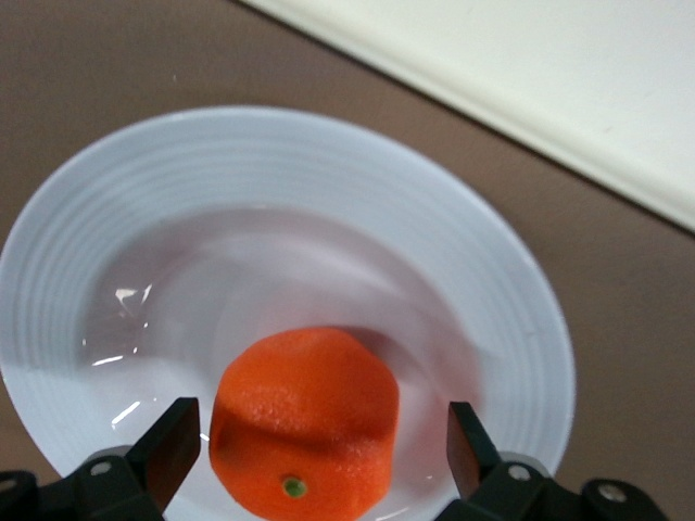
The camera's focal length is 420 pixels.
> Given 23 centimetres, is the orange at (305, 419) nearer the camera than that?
Yes.
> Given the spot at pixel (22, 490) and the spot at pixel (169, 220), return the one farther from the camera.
The spot at pixel (169, 220).
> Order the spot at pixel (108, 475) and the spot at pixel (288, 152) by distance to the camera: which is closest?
The spot at pixel (108, 475).
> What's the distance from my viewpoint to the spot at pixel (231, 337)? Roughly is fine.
18 centimetres.
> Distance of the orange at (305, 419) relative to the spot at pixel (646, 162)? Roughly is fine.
14 centimetres.
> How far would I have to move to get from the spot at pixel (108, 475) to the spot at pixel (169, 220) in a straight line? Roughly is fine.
8 centimetres.
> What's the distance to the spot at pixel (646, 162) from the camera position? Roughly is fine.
14 centimetres.
